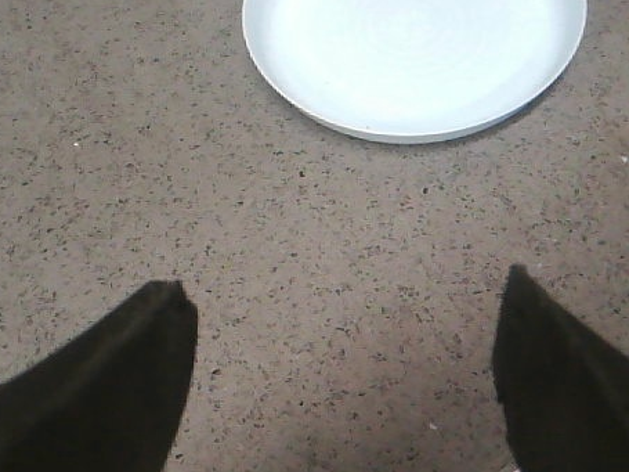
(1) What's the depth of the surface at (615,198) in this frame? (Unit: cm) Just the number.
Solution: 30.8
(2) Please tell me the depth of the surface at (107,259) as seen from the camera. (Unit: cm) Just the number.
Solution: 32.6
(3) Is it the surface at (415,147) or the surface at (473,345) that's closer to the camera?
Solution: surface at (473,345)
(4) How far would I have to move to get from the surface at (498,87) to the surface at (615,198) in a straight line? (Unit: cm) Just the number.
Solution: 8.0
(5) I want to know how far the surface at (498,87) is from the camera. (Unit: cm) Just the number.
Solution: 34.0
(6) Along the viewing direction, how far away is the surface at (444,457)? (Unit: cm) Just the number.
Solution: 26.7
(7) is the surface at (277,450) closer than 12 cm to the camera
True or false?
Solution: false
